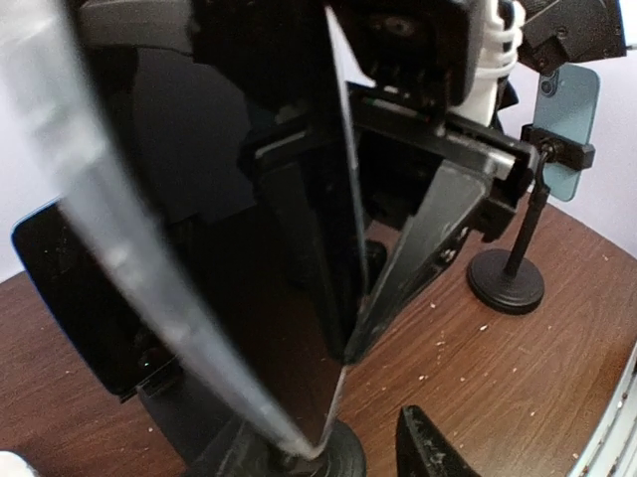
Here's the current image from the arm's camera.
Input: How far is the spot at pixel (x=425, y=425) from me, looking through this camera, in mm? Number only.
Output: 76
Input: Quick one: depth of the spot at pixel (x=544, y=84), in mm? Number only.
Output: 272
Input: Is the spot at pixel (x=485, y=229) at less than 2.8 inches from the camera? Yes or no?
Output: No
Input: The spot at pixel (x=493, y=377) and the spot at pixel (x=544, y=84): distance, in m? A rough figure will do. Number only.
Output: 0.31
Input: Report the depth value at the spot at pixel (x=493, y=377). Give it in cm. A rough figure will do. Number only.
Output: 31
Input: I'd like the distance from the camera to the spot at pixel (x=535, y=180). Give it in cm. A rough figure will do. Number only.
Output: 31
